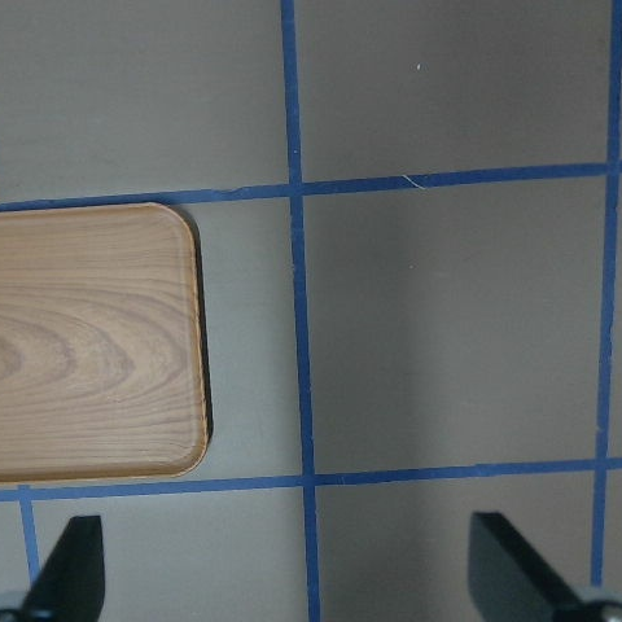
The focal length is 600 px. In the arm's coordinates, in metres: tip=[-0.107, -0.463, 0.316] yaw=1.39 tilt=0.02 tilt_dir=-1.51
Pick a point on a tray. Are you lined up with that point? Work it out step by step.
Tray: at (14, 346)
Going straight down, the gripper lands at: (261, 336)
Offset right in the picture ≈ -0.202 m
Offset up in the picture ≈ -0.004 m
Picture right, in the arm's axes = (cos(yaw), sin(yaw)) = (cos(1.39), sin(1.39)) = (0.180, 0.984)
Picture up, in the arm's axes = (-sin(yaw), cos(yaw)) = (-0.984, 0.180)
Move = offset right · picture right + offset up · picture up = -0.202 · (0.180, 0.984) + (-0.004) · (-0.984, 0.180) = (-0.032, -0.199) m
Target = tip + move = (-0.107, -0.463) + (-0.032, -0.199) = (-0.139, -0.662) m
Distance to move = √((-0.032)² + (-0.199)²) = 0.202 m
Lined up (within 0.02 m)? 0.202 ≥ 0.02, so no
